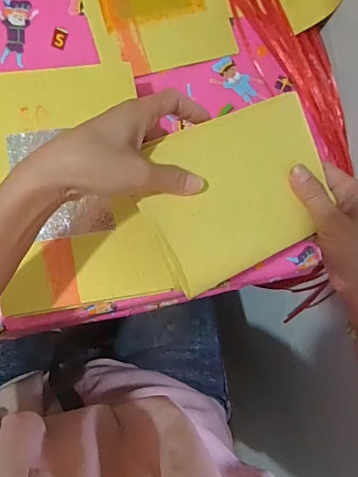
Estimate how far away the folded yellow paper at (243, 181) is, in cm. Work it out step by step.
Opposite edges: (147, 222), (318, 154)
Real span ≈ 14.9 cm
Span in the image = √((318 − 147)² + (222 − 154)²) = 184 px
Focal length ≈ 410 px
Depth = focal length × real span ÷ span in the image = 410 × 14.9 ÷ 184 = 33.2 cm
